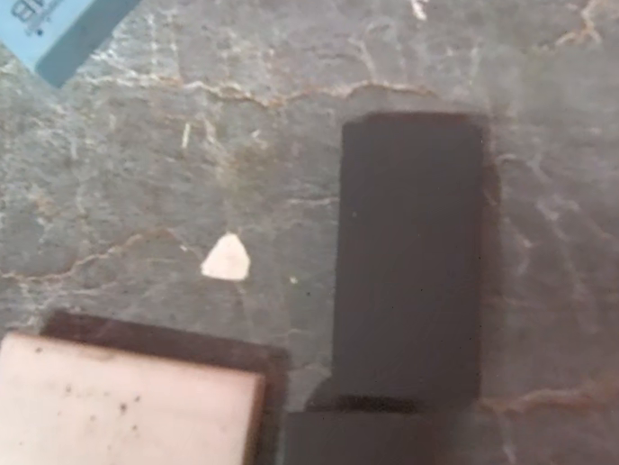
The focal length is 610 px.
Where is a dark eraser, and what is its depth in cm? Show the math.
Location: (407, 300)
Endpoints: (405, 402), (411, 113)
Size in pixels = sqrt((411 - 405)^2 + (402 - 113)^2) = 289 px
True size: about 4.6 cm
Distance from the camera = focal length * true size / size in pixels = 610 * 4.6 / 289 = 9.7 cm
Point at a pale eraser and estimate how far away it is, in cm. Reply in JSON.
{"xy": [119, 435], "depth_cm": 9.9}
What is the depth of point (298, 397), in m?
0.108
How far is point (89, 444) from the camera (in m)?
0.099
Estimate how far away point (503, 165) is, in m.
0.114
